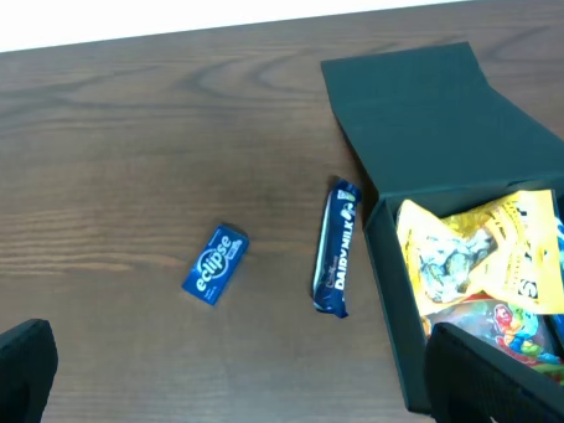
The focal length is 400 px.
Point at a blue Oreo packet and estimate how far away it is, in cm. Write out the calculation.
Pixel: (215, 266)
Opposite edges: (197, 297), (235, 230)
Size in the image = sqrt((235 - 197)^2 + (297 - 230)^2) = 77 px
Actual size ≈ 7.9 cm
Depth = focal length * actual size / size in the image = 400 * 7.9 / 77 = 41.0 cm
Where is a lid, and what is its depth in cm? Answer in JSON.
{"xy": [440, 135], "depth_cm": 44.1}
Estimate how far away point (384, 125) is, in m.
0.469
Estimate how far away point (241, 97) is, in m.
0.531
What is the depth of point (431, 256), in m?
0.375
